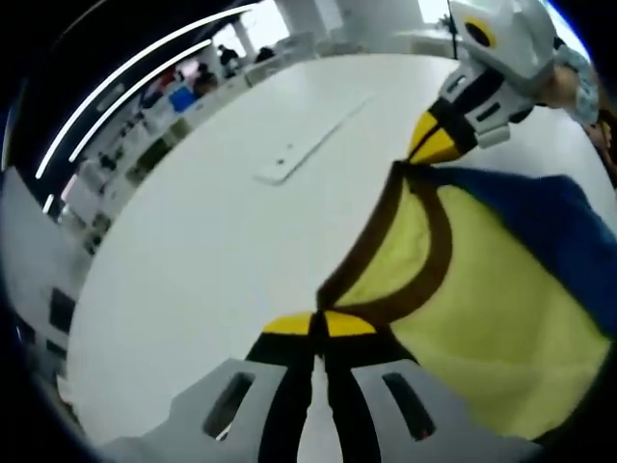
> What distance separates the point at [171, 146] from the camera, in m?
2.154 m.
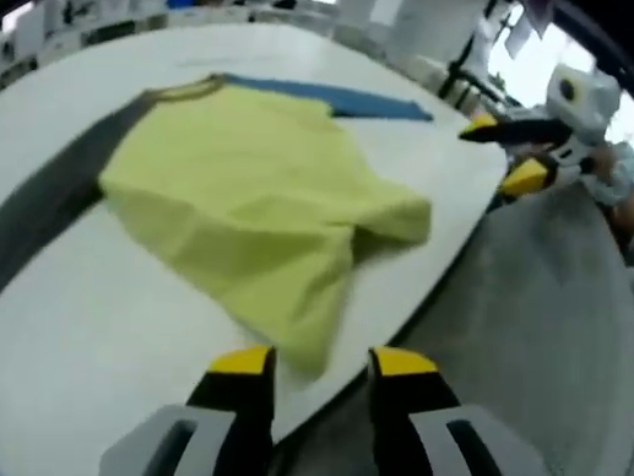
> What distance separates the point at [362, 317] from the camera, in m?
0.184 m.
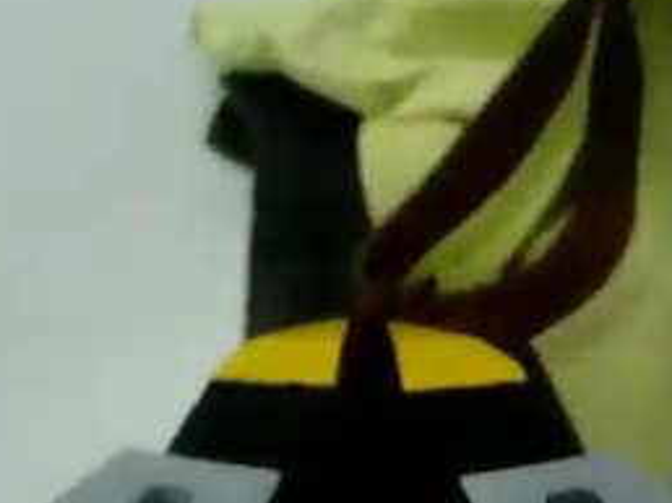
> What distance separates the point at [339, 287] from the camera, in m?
0.153 m.
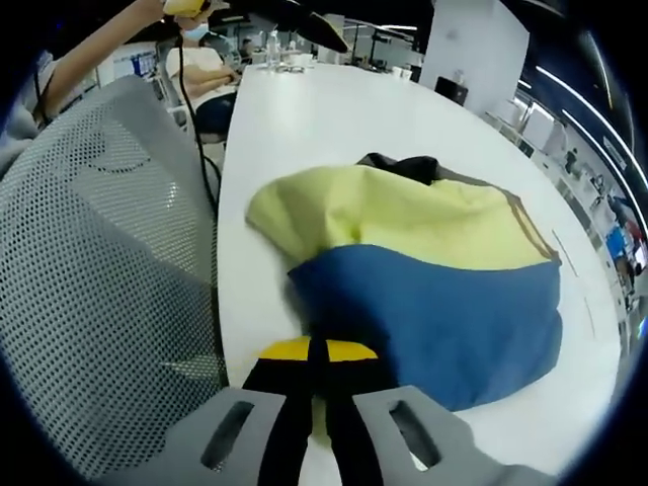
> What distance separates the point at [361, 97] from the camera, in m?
0.474 m.
